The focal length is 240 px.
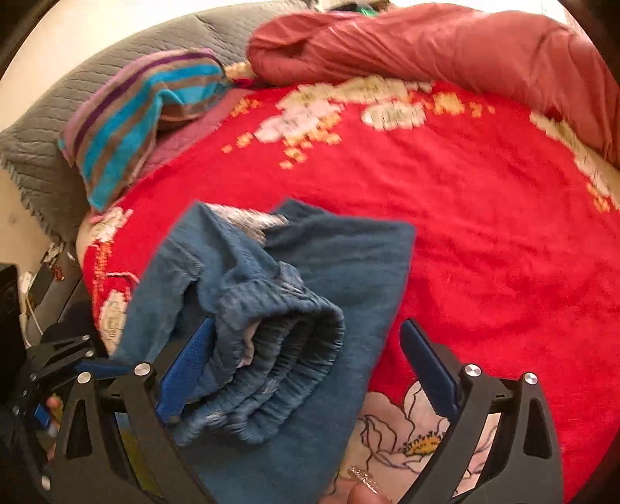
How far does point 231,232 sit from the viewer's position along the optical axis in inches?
6.17

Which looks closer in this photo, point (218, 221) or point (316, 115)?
point (218, 221)

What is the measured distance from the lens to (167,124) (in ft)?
1.68

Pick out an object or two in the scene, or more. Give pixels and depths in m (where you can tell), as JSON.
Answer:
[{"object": "striped cushion", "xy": [143, 116], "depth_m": 0.429}, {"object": "gray pillow", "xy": [42, 154]}, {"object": "red flowered blanket", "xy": [484, 232], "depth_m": 0.152}]

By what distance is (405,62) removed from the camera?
14.18 inches

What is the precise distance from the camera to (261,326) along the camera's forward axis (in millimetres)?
103

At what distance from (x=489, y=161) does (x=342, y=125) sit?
21.7 centimetres

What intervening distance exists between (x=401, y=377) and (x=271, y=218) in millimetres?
141

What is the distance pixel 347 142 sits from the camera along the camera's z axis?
0.938ft

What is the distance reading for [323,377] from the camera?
0.350 ft

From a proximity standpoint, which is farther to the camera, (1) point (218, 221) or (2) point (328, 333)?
(1) point (218, 221)

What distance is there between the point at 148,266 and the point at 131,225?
0.27m

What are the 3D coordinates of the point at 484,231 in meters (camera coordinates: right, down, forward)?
(0.142, -0.019, 0.152)

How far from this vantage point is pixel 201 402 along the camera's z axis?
9.1 centimetres

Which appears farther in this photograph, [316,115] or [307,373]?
[316,115]

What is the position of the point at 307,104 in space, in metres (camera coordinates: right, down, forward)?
(-0.001, -0.316, 0.428)

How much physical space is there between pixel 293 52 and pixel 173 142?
48.2cm

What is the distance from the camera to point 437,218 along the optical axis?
0.17 meters
